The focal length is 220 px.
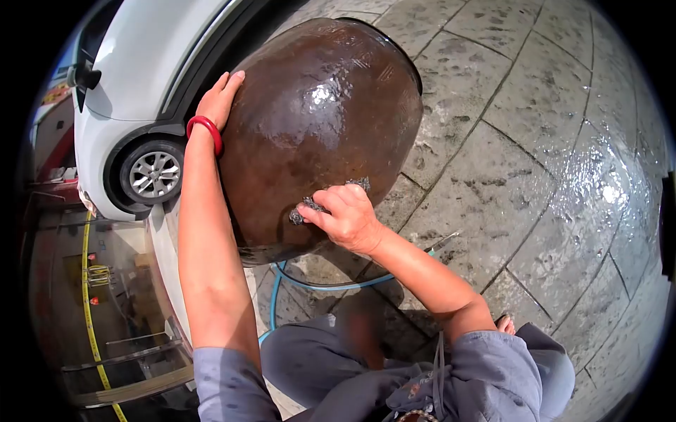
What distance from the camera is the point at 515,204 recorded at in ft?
1.45

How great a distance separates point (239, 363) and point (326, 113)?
12.36 inches

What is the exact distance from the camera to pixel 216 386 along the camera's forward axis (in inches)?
5.23

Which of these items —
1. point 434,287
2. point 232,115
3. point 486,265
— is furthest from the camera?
point 486,265

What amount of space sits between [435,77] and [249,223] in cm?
68.3

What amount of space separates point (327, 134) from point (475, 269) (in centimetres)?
50.1

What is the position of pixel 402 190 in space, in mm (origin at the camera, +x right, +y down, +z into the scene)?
(155, -99, 600)

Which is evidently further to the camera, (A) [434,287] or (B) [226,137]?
(A) [434,287]

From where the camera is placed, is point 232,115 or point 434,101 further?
point 434,101

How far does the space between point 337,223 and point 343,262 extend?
1.390ft

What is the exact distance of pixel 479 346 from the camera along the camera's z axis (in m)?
0.21

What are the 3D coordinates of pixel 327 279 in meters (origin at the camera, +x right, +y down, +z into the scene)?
(-0.071, 0.186, 0.717)

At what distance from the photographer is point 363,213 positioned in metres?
0.30

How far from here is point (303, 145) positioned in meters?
0.27

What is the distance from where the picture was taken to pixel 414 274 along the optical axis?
32.3 cm

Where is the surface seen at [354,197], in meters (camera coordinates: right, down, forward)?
(0.008, -0.036, 0.288)

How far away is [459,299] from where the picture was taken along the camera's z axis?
0.29 meters

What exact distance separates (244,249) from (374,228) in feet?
0.82

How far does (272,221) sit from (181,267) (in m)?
0.16

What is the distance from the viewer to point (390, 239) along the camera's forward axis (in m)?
0.34

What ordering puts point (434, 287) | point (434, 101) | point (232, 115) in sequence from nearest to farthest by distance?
point (232, 115), point (434, 287), point (434, 101)

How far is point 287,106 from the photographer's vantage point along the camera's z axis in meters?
0.25

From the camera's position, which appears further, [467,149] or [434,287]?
[467,149]
